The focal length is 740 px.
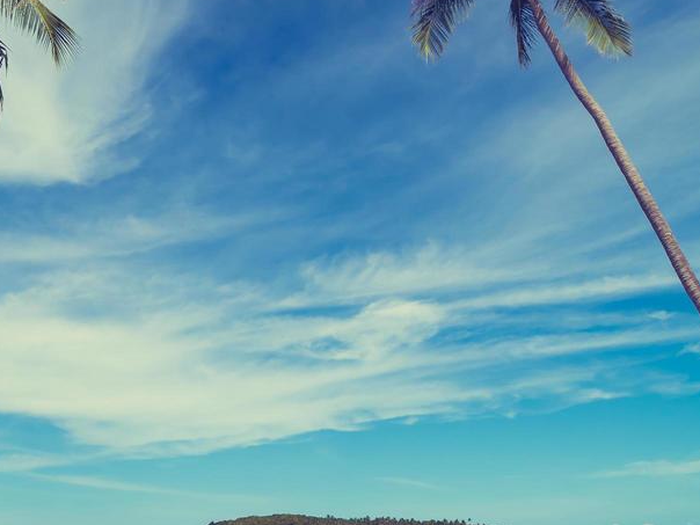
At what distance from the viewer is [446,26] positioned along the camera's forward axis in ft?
57.6

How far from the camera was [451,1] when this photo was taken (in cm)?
1705

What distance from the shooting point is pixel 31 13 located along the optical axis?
8.05 m

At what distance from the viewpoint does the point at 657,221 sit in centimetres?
1380
